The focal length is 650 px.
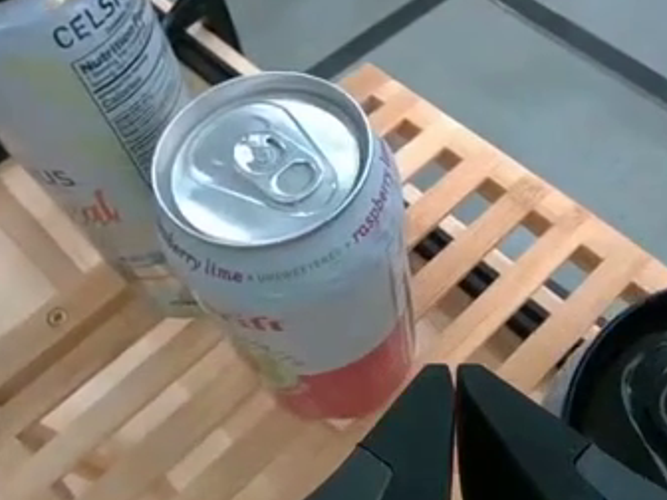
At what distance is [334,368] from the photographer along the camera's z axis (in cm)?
19.6

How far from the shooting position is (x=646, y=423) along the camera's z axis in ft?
0.270

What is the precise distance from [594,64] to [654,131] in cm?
26.2

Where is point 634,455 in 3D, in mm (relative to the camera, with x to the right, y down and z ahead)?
(40, 27, 80)

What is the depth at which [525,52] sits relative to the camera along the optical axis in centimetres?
171.4

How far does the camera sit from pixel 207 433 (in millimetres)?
252

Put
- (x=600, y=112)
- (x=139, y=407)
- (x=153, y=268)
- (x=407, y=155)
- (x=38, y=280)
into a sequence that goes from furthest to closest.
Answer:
(x=600, y=112) > (x=38, y=280) > (x=407, y=155) > (x=139, y=407) > (x=153, y=268)

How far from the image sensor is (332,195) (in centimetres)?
15.5

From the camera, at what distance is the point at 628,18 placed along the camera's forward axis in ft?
5.690

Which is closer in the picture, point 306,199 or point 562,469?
point 562,469

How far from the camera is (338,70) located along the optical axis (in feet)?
5.805

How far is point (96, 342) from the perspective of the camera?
282 millimetres

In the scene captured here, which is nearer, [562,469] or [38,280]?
[562,469]

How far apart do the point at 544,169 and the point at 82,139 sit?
144.6 centimetres

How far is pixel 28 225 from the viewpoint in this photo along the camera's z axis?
1.775ft

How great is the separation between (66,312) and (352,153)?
18.4cm

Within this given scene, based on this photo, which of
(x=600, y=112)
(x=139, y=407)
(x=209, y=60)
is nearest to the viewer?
(x=139, y=407)

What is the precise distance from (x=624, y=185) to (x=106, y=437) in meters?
1.434

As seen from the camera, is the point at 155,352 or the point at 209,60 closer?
the point at 155,352

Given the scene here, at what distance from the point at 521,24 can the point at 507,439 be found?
1889 millimetres

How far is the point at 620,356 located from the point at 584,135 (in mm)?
1592

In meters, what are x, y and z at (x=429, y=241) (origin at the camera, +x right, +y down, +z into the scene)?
(0.045, -0.004, 0.295)

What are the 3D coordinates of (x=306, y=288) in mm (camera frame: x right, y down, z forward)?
(-6, 9, 157)
